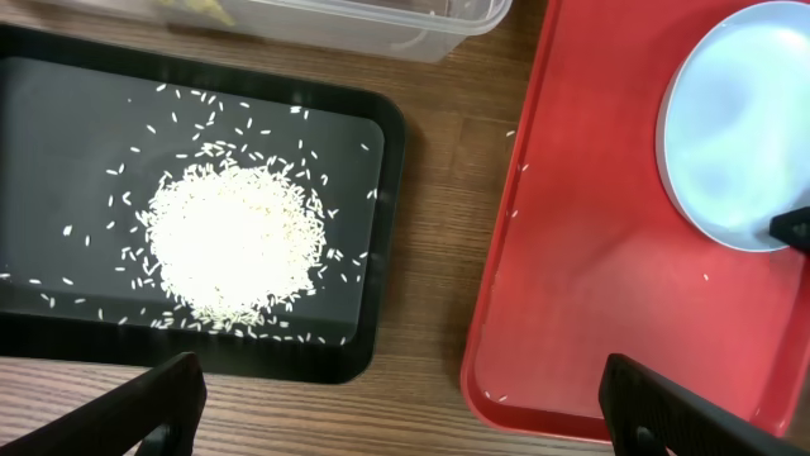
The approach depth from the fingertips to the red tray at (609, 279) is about 20.5 centimeters.
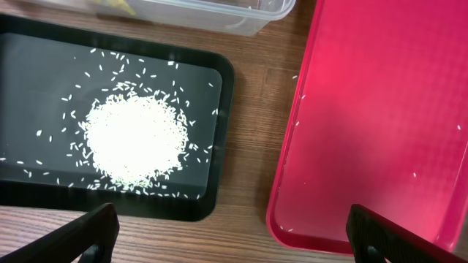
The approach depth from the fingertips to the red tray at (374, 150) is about 21.4 centimeters.
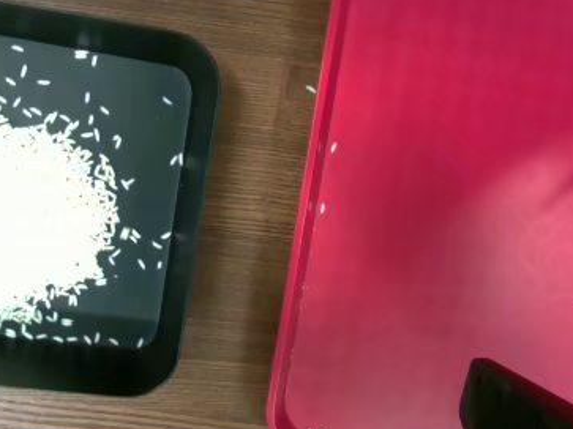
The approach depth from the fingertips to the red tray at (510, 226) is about 21.6 centimeters.
